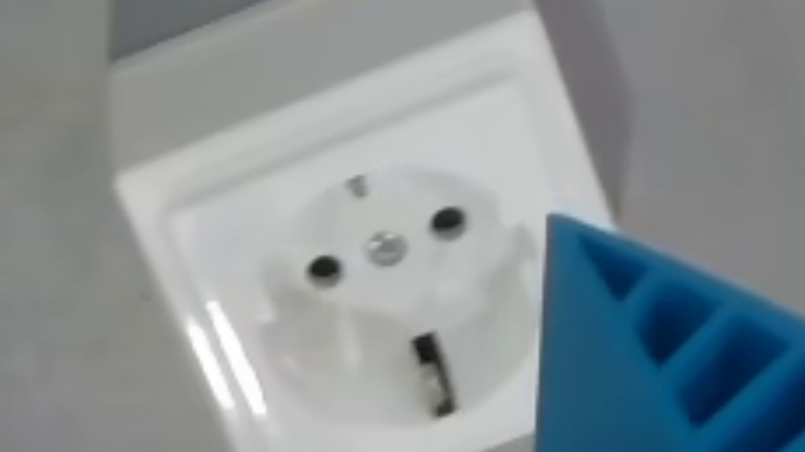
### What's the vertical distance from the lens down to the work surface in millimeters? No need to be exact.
314 millimeters

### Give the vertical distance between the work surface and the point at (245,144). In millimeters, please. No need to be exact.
46 millimeters

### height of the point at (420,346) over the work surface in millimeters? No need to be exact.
37 millimeters

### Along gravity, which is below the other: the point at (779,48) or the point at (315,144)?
the point at (779,48)

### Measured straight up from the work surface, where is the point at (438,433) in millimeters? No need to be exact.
45 millimeters

